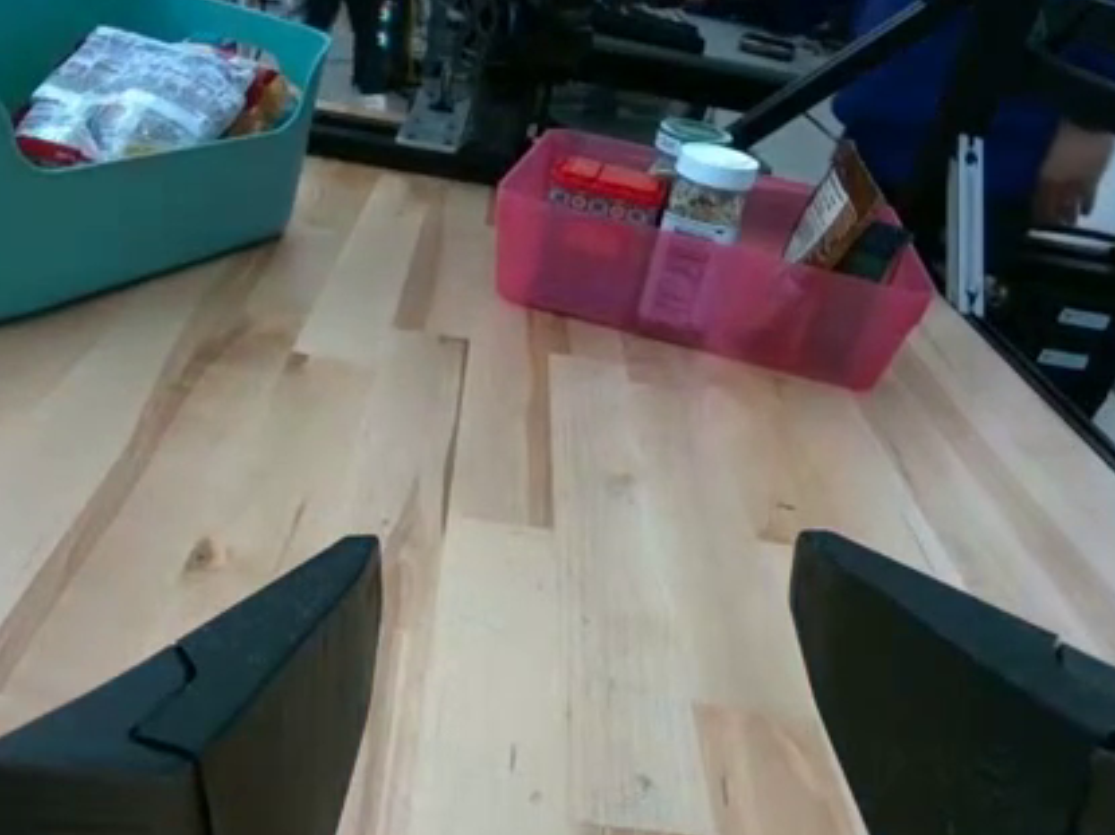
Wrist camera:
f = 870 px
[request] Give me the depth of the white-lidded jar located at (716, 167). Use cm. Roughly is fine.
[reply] Roughly 47cm.
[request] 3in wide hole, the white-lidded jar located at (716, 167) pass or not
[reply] Yes.
